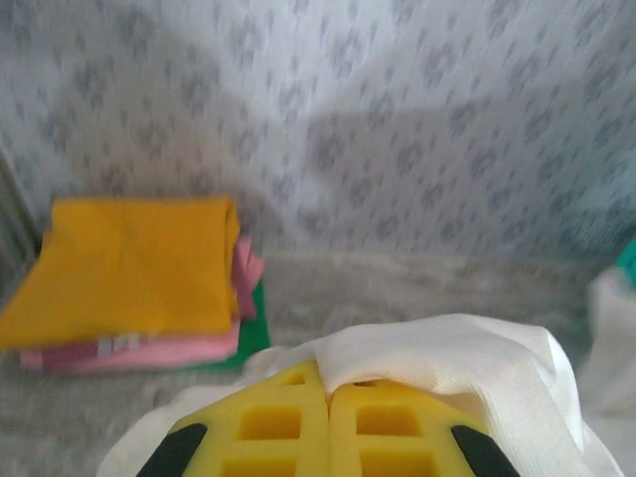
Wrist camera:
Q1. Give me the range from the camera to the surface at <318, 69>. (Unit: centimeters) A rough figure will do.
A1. 46 cm

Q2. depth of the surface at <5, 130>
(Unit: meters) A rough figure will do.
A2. 0.47 m

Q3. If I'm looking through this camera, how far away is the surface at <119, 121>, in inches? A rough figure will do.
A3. 19 in

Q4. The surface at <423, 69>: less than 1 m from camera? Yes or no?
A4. yes

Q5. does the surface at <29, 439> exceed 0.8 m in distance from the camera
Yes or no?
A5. no

